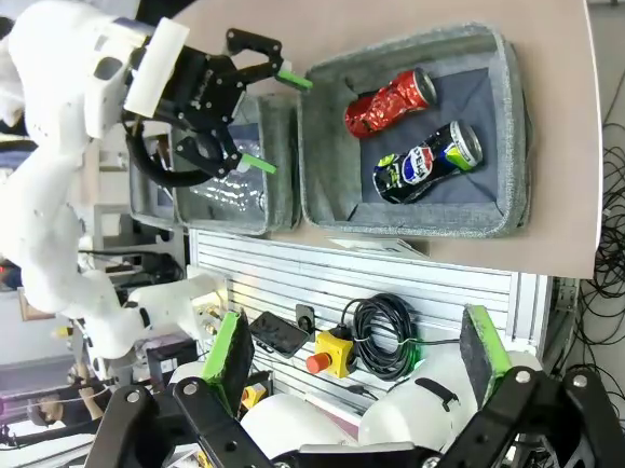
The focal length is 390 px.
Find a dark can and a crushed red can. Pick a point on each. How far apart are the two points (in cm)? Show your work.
Dark can: pixel (451, 150), depth: about 41.9 cm
Crushed red can: pixel (411, 91), depth: about 44.2 cm
Gap in the image plane: about 8.4 cm
Depth gap = 44.2 - 41.9 = 2.3 cm
Distance = sqrt(gap in the image plane^2 + depth gap^2) = sqrt(8.4^2 + 2.3^2) = 8.7 cm
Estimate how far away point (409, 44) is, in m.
0.415
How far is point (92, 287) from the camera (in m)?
0.794
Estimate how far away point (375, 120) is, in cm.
48.6
